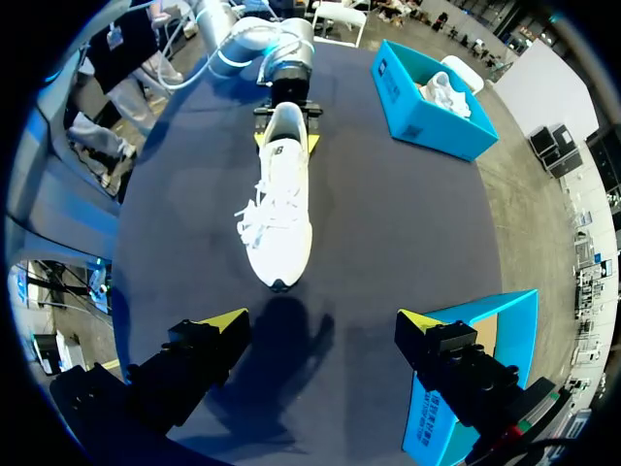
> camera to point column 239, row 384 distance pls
About 0.266 metres from the camera.
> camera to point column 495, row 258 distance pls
About 0.423 metres from the camera.
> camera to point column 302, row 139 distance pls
About 0.315 metres from the camera.
